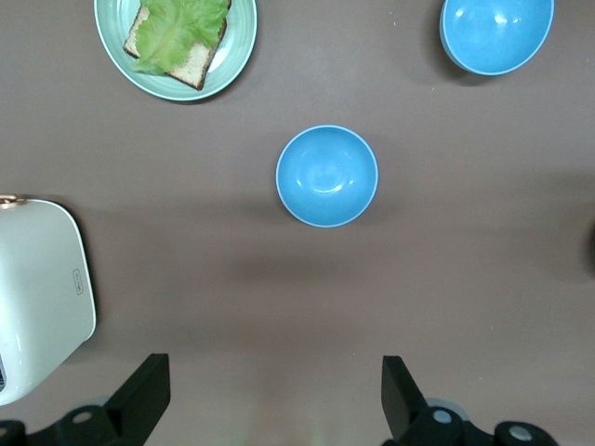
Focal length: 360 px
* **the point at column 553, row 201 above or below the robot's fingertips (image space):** above
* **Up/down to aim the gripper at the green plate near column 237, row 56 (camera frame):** up
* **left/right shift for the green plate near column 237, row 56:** 7.3 cm left
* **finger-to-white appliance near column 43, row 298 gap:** 41.6 cm
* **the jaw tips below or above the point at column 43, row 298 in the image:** below
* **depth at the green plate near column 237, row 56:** 47.2 cm
